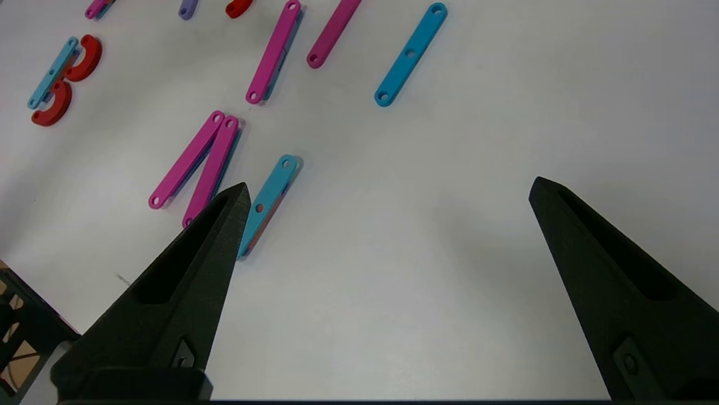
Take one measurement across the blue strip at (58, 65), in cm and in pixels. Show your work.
Actual span ≈ 11.9 cm
Edge pixels: (31, 109), (76, 38)
Apparent span = √((76 − 31)² + (109 − 38)²) = 84 px
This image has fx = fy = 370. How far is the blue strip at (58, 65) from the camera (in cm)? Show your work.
Distance = focal length × actual span / apparent span = 370 × 11.9 / 84 = 52.4 cm
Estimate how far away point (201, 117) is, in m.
0.421
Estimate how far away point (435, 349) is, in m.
0.284
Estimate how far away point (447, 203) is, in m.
0.312
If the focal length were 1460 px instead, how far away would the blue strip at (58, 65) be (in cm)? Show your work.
Distance = focal length × actual span / apparent span = 1460 × 11.9 / 84 = 206.8 cm
